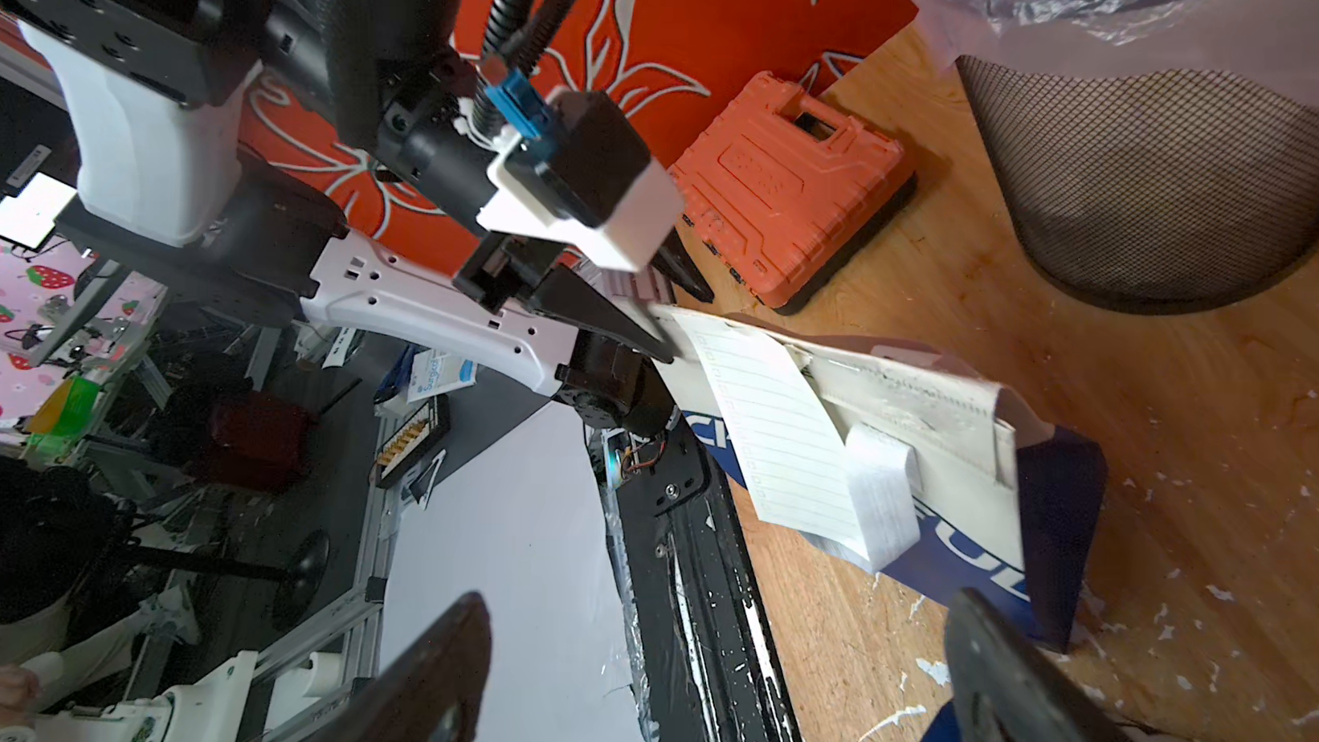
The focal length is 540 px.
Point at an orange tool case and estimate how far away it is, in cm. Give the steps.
Location: (793, 184)
Opposite edges: (716, 254), (853, 117)
Size in the image = √((853 − 716)² + (254 − 117)²) = 194 px
Actual size ≈ 19.0 cm
Distance = focal length × actual size ÷ size in the image = 540 × 19.0 ÷ 194 = 52.9 cm
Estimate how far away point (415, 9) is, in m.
0.19
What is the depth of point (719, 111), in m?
0.72
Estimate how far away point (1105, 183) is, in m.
0.29
